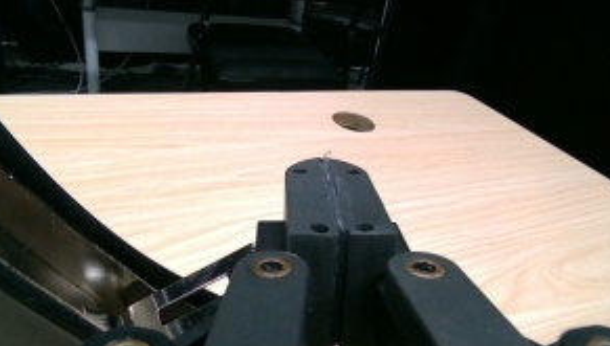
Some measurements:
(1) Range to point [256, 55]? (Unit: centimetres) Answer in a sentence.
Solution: Relative to the camera, point [256, 55] sits at a depth of 128 cm.
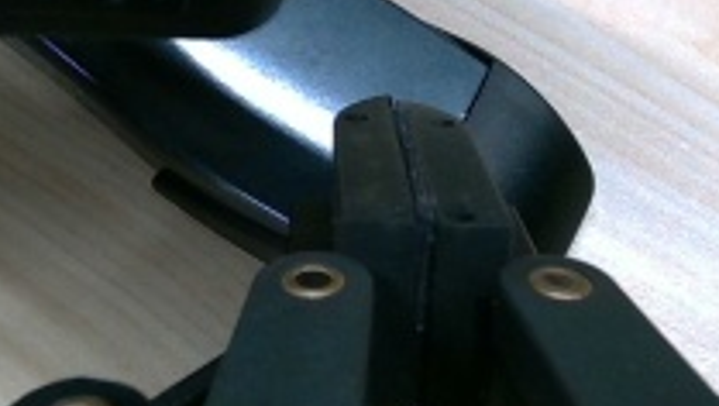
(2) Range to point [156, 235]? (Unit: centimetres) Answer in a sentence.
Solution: Relative to the camera, point [156, 235] sits at a depth of 13 cm.
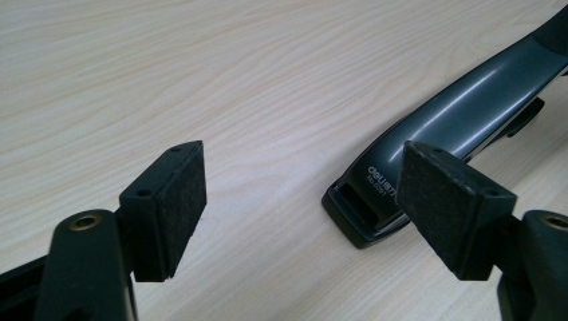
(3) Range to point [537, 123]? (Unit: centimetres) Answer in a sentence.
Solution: Relative to the camera, point [537, 123] sits at a depth of 27 cm.
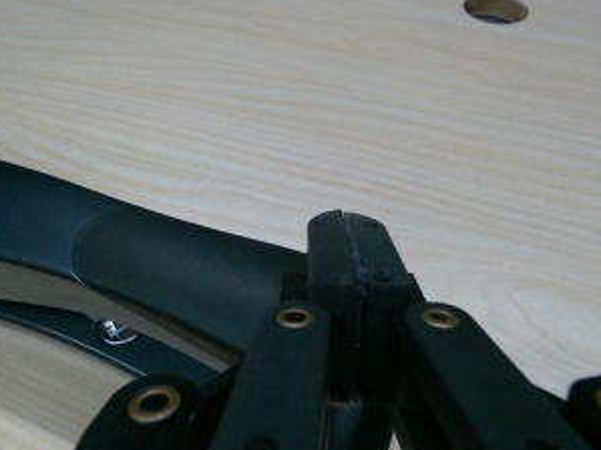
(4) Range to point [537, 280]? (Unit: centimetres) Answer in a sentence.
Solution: Relative to the camera, point [537, 280] sits at a depth of 19 cm.
